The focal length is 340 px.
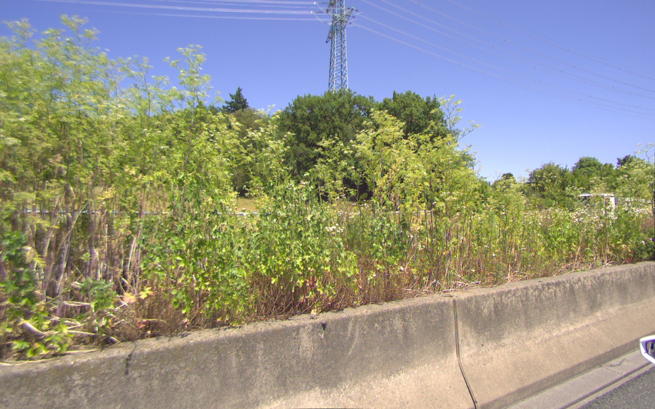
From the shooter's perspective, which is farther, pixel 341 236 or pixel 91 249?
pixel 341 236

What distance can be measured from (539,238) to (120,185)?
5034 mm

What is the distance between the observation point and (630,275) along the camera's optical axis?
4340mm

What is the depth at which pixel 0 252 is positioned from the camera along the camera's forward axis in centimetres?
204

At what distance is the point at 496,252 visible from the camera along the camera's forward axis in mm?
4171

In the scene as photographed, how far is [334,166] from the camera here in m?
3.50

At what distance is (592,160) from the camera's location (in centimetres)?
6727

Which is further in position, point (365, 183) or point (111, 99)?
point (365, 183)

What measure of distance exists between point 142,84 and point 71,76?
16.1 inches

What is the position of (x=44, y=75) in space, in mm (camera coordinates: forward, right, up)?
(1784, -1515, 671)

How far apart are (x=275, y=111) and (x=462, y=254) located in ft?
8.24

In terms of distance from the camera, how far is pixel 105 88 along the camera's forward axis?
242 cm

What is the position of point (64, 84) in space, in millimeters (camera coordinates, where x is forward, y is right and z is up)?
(2066, -1634, 724)

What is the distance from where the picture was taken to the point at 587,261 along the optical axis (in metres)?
4.25

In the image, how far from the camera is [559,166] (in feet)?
168

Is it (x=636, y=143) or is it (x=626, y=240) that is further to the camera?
(x=636, y=143)

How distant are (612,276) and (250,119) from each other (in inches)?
179

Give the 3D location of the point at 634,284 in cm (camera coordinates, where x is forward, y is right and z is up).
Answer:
(437, 396, -97)

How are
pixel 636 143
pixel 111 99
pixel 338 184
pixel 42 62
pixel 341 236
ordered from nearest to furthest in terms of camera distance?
pixel 42 62 → pixel 111 99 → pixel 341 236 → pixel 338 184 → pixel 636 143

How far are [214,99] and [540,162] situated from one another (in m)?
65.7

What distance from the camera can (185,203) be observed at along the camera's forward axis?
6.16 feet

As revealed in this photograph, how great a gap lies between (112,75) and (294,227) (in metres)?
1.59

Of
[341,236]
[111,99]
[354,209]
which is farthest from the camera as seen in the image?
[354,209]
